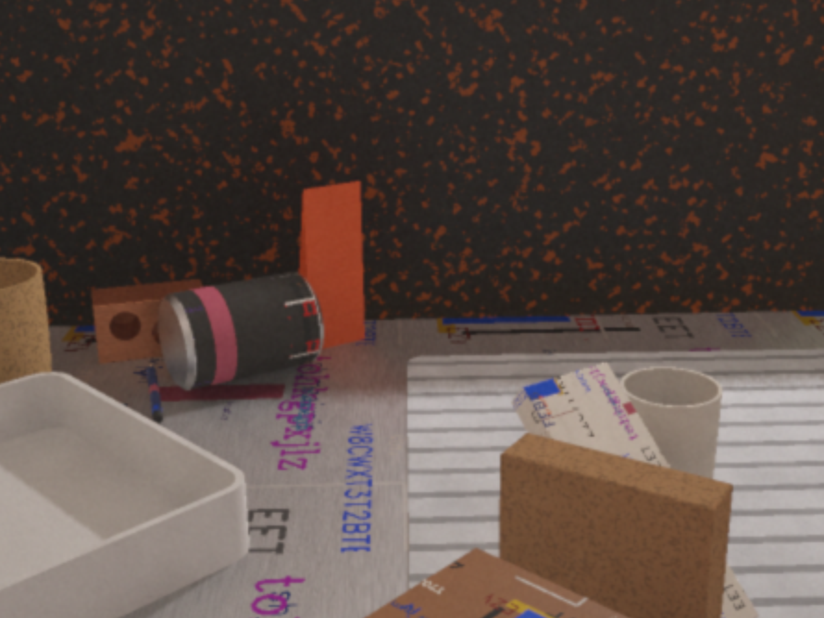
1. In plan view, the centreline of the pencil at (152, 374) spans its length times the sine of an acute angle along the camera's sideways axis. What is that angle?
15 degrees
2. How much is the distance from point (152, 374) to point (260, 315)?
10.1 cm
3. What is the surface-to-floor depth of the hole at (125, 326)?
4.0 cm
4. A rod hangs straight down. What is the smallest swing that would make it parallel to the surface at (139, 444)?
0 degrees
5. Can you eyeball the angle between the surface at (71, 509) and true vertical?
90 degrees
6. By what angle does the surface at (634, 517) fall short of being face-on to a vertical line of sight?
90 degrees
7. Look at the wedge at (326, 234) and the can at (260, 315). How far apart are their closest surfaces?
0.8 cm
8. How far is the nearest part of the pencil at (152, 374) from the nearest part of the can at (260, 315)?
1.0 cm
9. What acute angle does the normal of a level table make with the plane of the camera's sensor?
20 degrees
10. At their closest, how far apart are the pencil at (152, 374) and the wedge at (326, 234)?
12.2 cm
